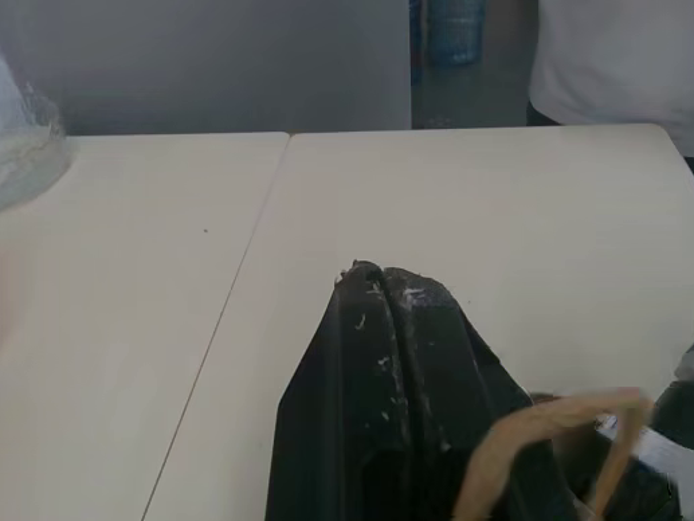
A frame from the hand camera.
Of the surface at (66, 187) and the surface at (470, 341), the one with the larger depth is the surface at (66, 187).
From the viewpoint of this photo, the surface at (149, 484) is 32.0 cm away.
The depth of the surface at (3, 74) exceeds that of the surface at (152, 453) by 34.5 cm.
